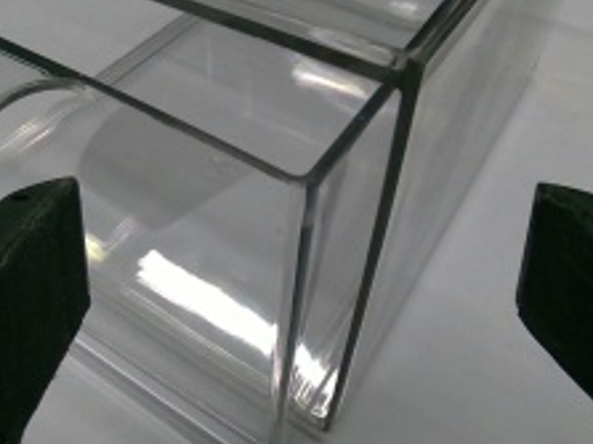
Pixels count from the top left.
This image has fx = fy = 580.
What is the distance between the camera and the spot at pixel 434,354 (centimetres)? 16.8
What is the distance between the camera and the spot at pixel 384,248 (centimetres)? 9.4
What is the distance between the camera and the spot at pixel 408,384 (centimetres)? 16.3
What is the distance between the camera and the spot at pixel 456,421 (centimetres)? 15.7
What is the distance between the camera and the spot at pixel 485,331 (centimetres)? 17.5
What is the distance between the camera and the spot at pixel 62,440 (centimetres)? 14.6
